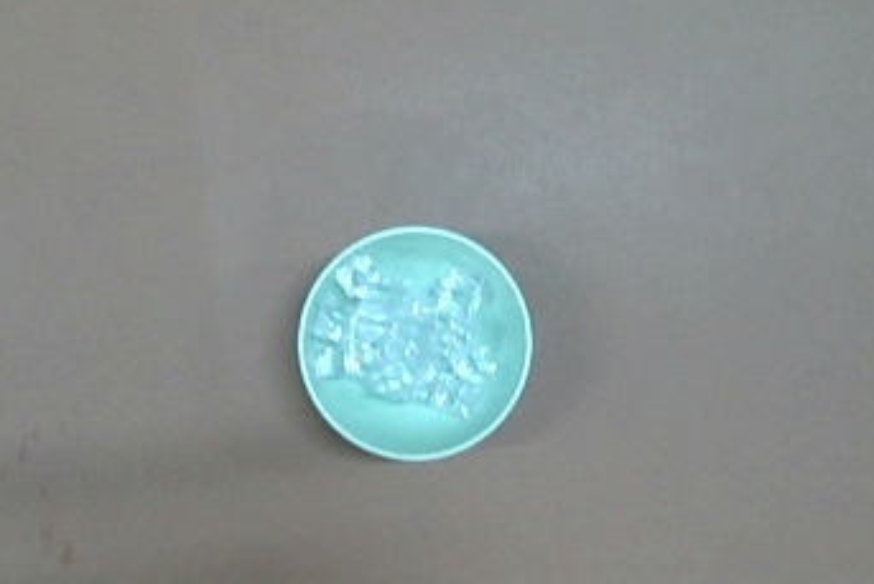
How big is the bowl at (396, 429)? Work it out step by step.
Real size ≈ 13.7 cm
Edge pixels: (415, 228), (415, 460)
Size in the image = 460 − 228 = 232 px
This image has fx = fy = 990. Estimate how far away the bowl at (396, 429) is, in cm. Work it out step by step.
Distance = focal length × real size ÷ size in the image = 990 × 13.7 ÷ 232 = 58.5 cm
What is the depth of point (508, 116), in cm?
60.6
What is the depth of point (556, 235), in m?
0.614
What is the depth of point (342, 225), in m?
0.613
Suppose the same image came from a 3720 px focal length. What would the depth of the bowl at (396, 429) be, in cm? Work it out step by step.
Distance = focal length × real size ÷ size in the image = 3720 × 13.7 ÷ 232 = 219.7 cm
